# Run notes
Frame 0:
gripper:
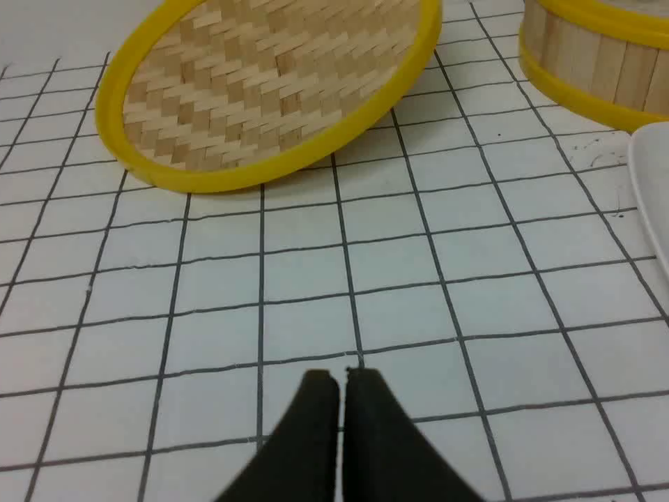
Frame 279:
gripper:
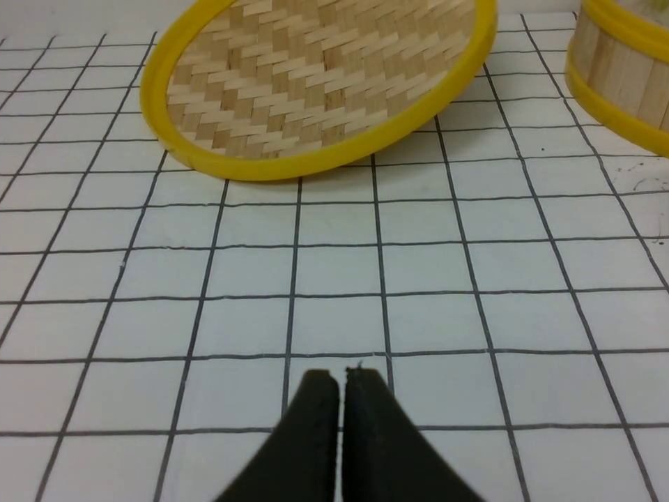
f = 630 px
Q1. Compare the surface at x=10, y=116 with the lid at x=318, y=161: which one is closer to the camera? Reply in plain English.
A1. Of the surface at x=10, y=116 and the lid at x=318, y=161, the camera is closer to the lid at x=318, y=161.

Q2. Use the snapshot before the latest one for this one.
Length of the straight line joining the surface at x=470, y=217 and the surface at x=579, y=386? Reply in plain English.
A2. Taking depth into account, the surface at x=470, y=217 and the surface at x=579, y=386 are 12.1 centimeters apart.

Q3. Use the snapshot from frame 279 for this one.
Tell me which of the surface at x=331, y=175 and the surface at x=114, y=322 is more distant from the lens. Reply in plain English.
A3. Of the surface at x=331, y=175 and the surface at x=114, y=322, the one sitting further away is the surface at x=331, y=175.

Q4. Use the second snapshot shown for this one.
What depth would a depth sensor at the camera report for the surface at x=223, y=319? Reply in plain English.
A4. The camera is separated from the surface at x=223, y=319 by 30.7 centimeters.

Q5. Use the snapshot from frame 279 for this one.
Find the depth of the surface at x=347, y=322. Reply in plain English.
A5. Along the camera's viewing axis, the surface at x=347, y=322 is 30.7 centimeters out.

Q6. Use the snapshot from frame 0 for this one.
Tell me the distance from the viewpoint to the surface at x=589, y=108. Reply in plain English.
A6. The z-distance from the camera to the surface at x=589, y=108 is 42.2 centimeters.

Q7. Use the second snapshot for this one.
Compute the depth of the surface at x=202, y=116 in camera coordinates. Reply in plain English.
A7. The surface at x=202, y=116 appears at a camera distance of 42.5 centimeters.

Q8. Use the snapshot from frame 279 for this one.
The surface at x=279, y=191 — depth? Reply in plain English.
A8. The range from the camera to the surface at x=279, y=191 is 38.3 centimeters.

